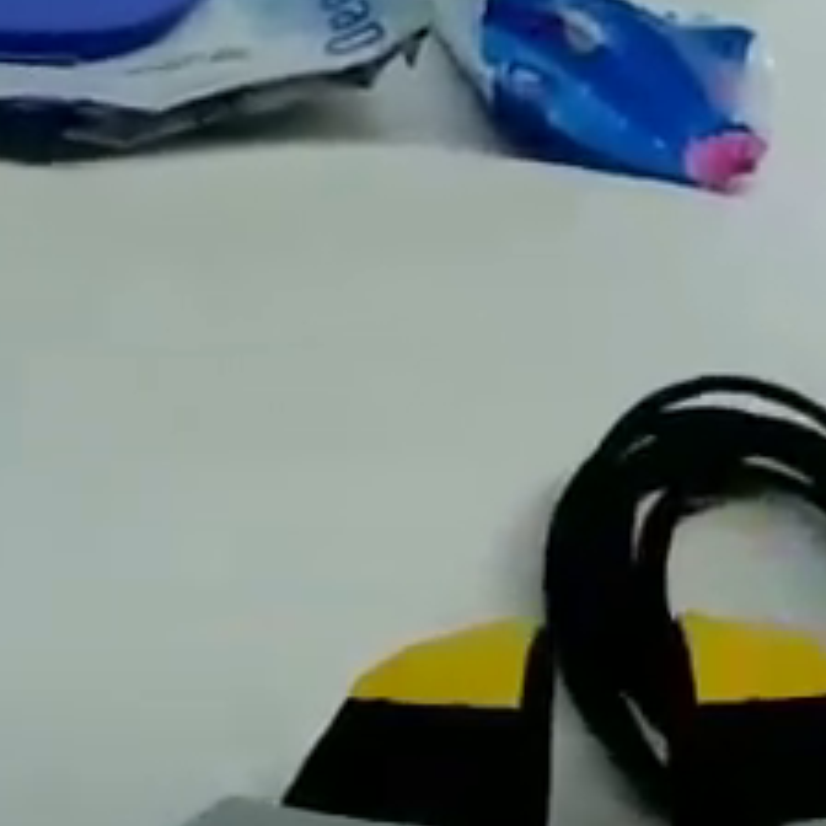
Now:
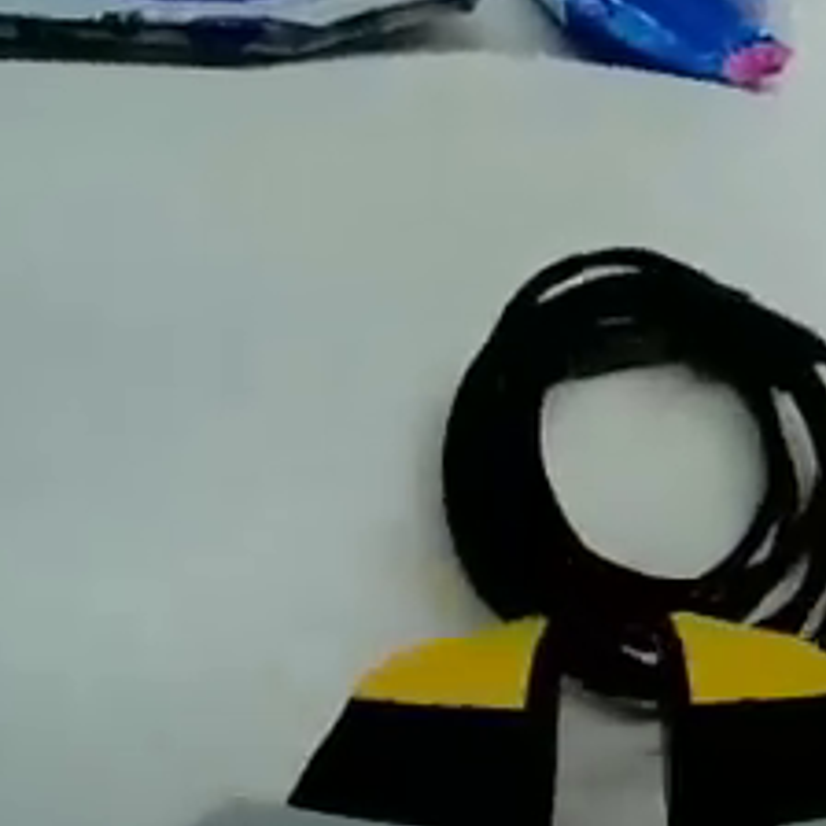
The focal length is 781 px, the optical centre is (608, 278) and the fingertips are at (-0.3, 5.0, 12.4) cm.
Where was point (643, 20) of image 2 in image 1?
[591, 102]
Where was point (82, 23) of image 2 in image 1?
out of view
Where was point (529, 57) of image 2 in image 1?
[439, 148]
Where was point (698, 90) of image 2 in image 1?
[650, 191]
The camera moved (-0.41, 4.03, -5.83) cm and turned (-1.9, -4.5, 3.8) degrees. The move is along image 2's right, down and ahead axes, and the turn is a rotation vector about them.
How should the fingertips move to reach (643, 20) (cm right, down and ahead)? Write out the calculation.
In image 1: (591, 102)
Lens distortion: too large to triangulate
Depth by eye: about 31.5 cm
Right of the camera: about 1.5 cm
Down from the camera: about -10.8 cm
Offset = (right, down, depth) - fingertips = (1.5, -10.8, 31.5) - (-0.3, 5.0, 12.4) = (1.8, -15.8, 19.1) cm
If I closed now, would that point be between the fingertips? no
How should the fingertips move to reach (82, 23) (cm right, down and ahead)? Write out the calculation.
In image 1: out of view, so can't triangulate
Depth by eye: about 17.5 cm
Right of the camera: about -14.8 cm
Down from the camera: about -7.2 cm
Offset = (right, down, depth) - fingertips = (-14.8, -7.2, 17.5) - (-0.3, 5.0, 12.4) = (-14.5, -12.2, 5.1) cm
If I closed now, would that point be between the fingertips? no
